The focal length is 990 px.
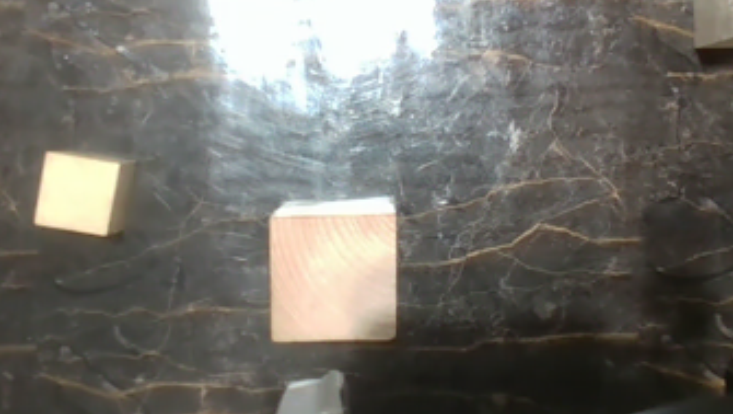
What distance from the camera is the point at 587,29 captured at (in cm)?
42.0

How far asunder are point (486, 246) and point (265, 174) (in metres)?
0.100

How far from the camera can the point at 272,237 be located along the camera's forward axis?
1.234 ft

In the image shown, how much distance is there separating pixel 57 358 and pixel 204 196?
94mm

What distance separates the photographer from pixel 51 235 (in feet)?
1.400

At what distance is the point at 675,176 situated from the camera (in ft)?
1.395

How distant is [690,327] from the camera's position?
43.0 centimetres

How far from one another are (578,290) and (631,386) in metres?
0.047

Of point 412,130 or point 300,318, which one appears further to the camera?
point 412,130

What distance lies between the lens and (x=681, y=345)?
0.431 meters

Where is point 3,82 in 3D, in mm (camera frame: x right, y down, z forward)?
(-155, -53, 421)

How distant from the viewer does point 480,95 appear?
42.2 cm

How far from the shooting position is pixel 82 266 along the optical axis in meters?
0.428

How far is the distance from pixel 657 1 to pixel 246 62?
0.582 feet

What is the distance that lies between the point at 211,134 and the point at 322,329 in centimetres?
10.3

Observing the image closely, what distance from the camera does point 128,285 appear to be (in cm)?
42.9

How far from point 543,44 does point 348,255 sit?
128mm

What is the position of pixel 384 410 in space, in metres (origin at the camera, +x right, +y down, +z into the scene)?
(0.008, 0.088, 0.433)

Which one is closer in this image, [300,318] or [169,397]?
[300,318]

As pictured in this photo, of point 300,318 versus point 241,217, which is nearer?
point 300,318

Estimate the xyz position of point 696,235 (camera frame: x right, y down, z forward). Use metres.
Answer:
(0.141, 0.012, 0.427)
